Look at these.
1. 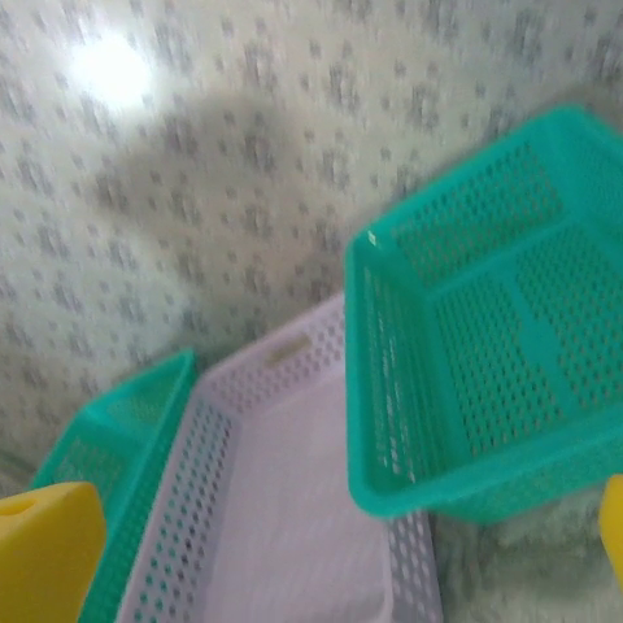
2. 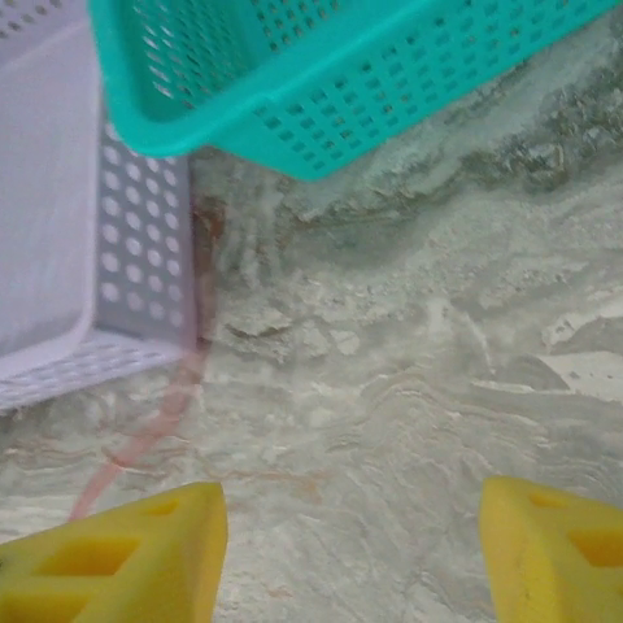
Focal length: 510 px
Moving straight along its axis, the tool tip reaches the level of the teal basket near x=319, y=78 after 11.6 cm.
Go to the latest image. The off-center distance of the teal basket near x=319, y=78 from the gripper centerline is 1.0 cm to the left.
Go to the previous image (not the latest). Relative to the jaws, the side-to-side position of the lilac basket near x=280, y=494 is 6.6 cm to the left.
